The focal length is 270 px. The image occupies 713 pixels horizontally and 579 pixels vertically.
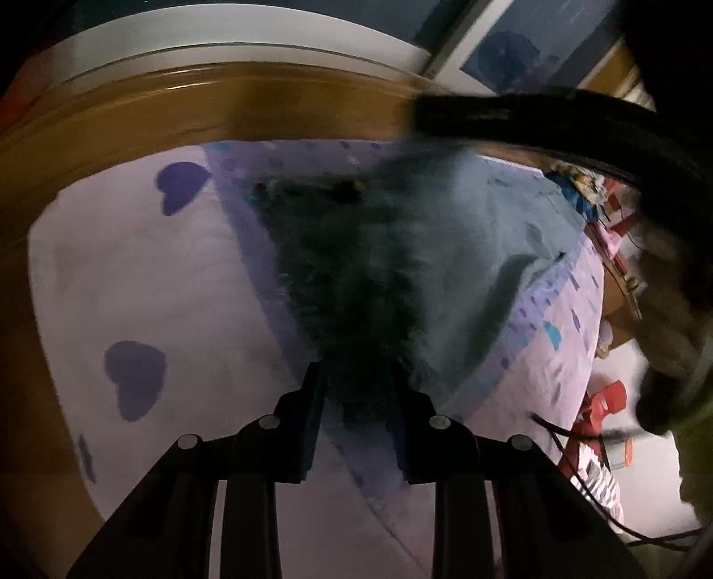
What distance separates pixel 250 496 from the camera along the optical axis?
1.94 inches

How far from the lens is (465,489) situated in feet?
0.157

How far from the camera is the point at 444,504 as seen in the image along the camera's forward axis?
1.80 inches

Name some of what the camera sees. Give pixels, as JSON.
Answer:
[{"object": "grey-blue fuzzy garment", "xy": [468, 250]}, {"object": "wooden ledge", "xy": [178, 112]}]

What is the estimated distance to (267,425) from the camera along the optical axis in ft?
0.246

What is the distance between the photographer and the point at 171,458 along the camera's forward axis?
0.056m
